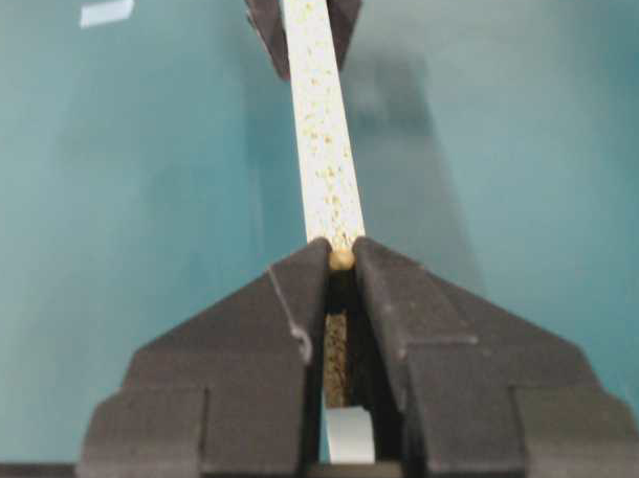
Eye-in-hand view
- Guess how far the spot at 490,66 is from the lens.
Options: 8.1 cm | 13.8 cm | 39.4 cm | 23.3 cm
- 23.3 cm
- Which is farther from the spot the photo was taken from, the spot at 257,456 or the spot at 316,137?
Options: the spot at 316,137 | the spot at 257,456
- the spot at 316,137
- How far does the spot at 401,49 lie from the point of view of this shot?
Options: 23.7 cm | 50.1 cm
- 23.7 cm
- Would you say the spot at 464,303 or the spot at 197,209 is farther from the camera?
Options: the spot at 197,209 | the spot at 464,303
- the spot at 197,209
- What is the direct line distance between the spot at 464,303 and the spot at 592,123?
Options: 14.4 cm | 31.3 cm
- 14.4 cm
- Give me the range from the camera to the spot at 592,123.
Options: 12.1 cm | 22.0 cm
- 22.0 cm
